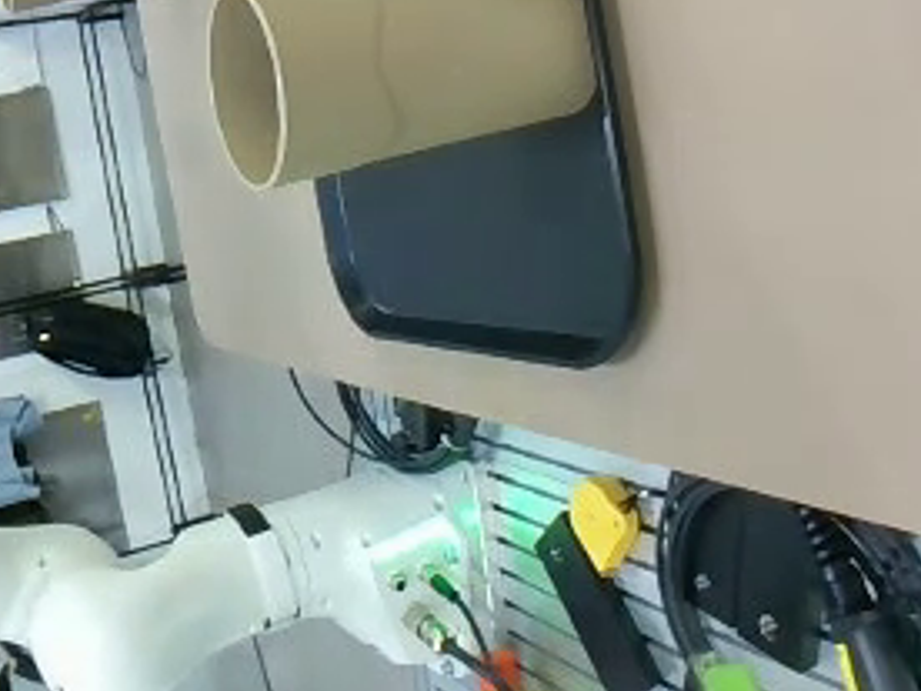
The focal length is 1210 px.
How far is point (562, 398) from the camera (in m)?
0.62
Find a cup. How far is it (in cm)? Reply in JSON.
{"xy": [338, 78], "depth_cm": 45.8}
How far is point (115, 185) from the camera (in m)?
4.43
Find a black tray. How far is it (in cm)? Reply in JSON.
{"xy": [495, 245], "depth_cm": 64.4}
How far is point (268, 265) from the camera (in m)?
0.98
